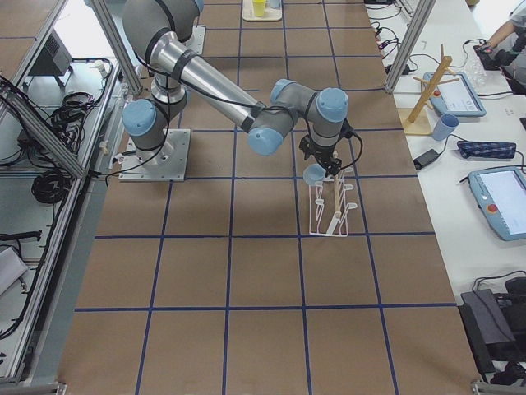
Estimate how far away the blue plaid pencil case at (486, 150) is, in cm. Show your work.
True size ≈ 23.0 cm
Opposite edges: (459, 150), (514, 150)
Size in pixels = 514 − 459 = 55 px
Focal length ≈ 300 px
Distance = focal length × true size / size in pixels = 300 × 23.0 / 55 = 125.5 cm
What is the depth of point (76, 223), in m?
1.959
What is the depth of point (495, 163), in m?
1.300
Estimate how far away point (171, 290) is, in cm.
97.4
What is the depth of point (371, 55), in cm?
154.1
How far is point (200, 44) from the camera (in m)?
1.566
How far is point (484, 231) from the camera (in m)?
1.145
